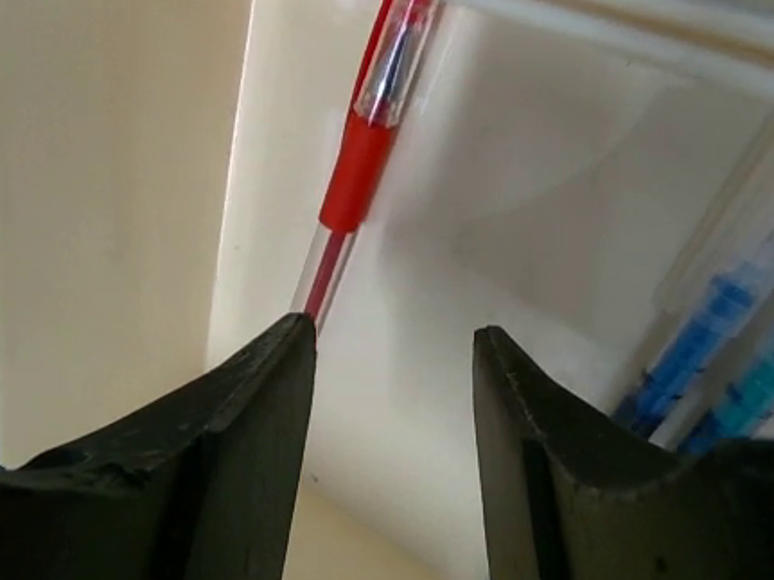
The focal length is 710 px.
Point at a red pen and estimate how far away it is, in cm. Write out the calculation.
Pixel: (401, 31)
Endpoints: (340, 151), (385, 166)
Size in the image = sqrt((385 - 340)^2 + (166 - 151)^2) = 47 px
True size ≈ 1.1 cm
Distance = focal length * true size / size in the image = 710 * 1.1 / 47 = 16.6 cm
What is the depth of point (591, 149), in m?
0.146
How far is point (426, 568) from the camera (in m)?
0.202
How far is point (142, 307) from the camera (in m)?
0.192
